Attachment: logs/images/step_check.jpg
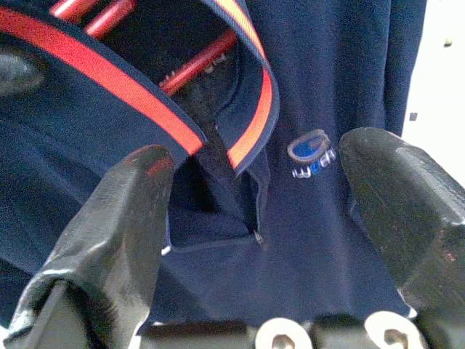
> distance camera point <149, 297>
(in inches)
3.1 inches.
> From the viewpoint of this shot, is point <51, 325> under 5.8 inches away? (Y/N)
Y.
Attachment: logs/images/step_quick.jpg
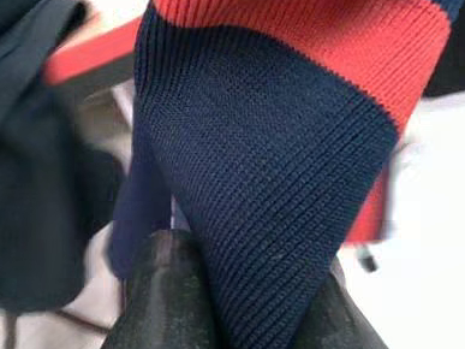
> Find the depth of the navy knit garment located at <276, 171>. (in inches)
2.6 inches.
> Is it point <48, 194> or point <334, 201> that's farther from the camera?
Point <48, 194>.
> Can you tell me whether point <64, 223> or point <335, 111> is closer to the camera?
Point <335, 111>.
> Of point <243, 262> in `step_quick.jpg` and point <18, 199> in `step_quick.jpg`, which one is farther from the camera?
Point <18, 199> in `step_quick.jpg`.
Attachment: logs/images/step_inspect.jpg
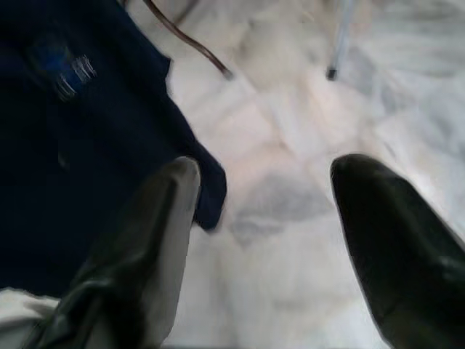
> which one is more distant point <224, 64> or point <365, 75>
Point <224, 64>.
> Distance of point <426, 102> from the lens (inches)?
29.9 inches.
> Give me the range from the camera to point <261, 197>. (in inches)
29.3 inches.
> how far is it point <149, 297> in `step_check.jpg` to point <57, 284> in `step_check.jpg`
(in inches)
0.9 inches.
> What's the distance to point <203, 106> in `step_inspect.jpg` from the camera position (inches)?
35.1 inches.
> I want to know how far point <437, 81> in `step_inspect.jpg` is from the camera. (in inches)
30.4 inches.
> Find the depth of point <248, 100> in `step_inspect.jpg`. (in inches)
34.0 inches.
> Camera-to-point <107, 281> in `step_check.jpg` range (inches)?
3.2 inches.
